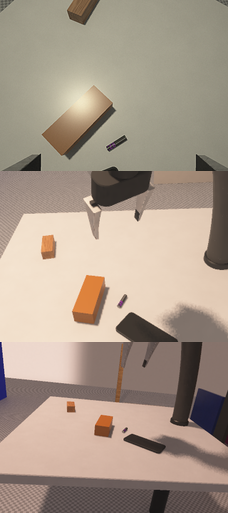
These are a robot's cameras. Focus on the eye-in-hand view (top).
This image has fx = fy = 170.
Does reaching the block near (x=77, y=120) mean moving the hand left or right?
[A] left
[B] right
[A]
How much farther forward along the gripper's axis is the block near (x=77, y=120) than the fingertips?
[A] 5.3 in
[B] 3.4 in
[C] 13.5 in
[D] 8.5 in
[D]
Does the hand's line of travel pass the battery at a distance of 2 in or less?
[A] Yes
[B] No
[B]
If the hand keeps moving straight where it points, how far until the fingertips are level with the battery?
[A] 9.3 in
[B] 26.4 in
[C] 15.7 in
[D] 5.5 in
[A]
